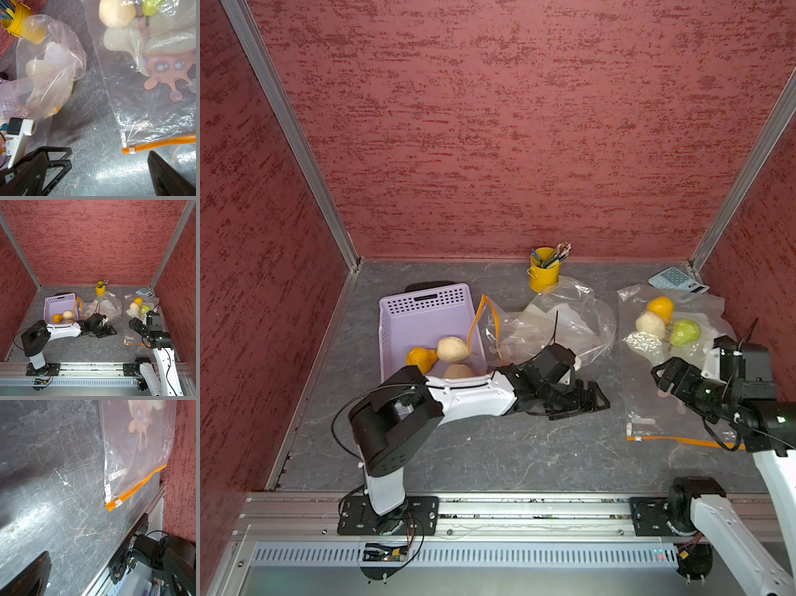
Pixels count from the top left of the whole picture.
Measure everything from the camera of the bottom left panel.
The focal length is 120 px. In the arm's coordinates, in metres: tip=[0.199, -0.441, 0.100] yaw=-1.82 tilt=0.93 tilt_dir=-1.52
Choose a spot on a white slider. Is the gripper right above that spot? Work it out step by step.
White slider: pixel (117, 502)
Going straight down, the gripper lands at: (52, 522)
Error right in the picture ≈ 0.122 m
Error up in the picture ≈ -0.007 m (as if seen from straight overhead; perspective puts the point's pixel above the landing spot)
Picture right, in the arm's axes = (cos(yaw), sin(yaw)) = (cos(-1.82), sin(-1.82)) = (-0.247, -0.969)
Picture up, in the arm's axes = (-sin(yaw), cos(yaw)) = (0.969, -0.247)
Move = error right × picture right + error up × picture up = 0.122 × (-0.247, -0.969) + (-0.007) × (0.969, -0.247) = (-0.037, -0.116) m
Goal = tip + move = (0.199, -0.441) + (-0.037, -0.116) = (0.162, -0.557) m
Length of the move = √((-0.037)² + (-0.116)²) = 0.122 m
Lined up (within 0.02 m)? 0.122 ≥ 0.02, so no
